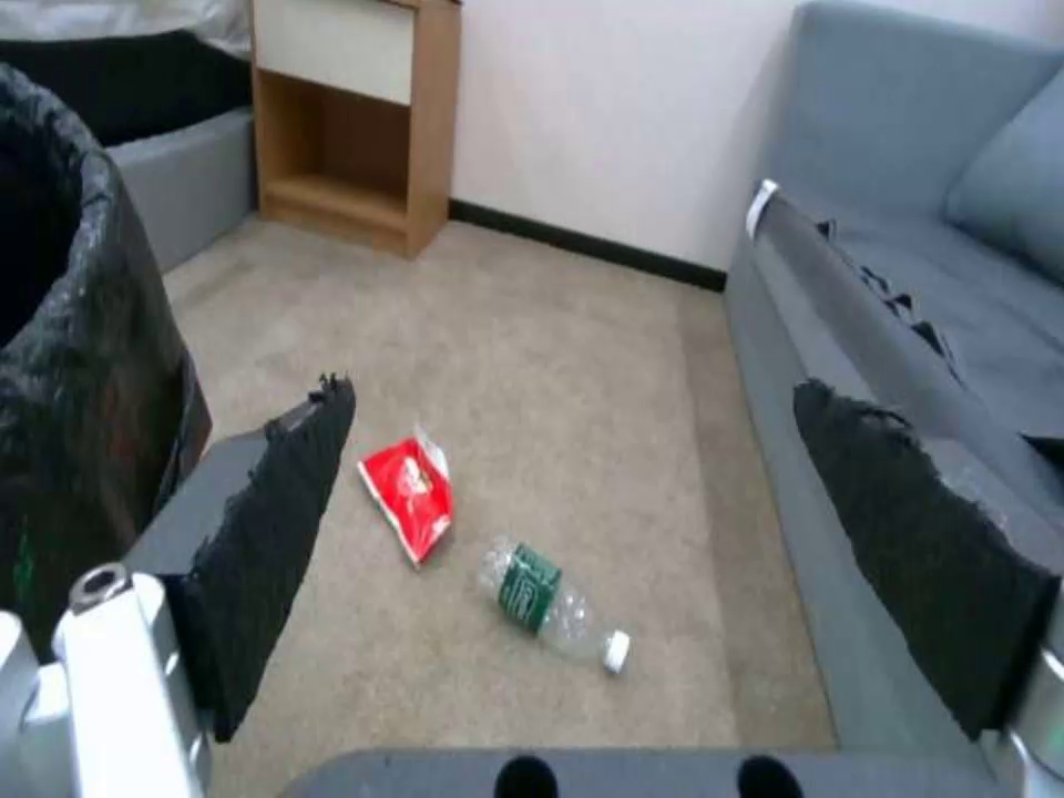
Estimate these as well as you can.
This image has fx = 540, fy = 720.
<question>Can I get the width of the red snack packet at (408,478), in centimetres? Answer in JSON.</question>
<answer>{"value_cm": 8.9}</answer>
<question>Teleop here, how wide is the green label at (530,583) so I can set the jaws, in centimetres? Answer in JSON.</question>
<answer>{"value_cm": 5.5}</answer>
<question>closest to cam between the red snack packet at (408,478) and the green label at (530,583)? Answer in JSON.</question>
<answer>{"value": "green label"}</answer>
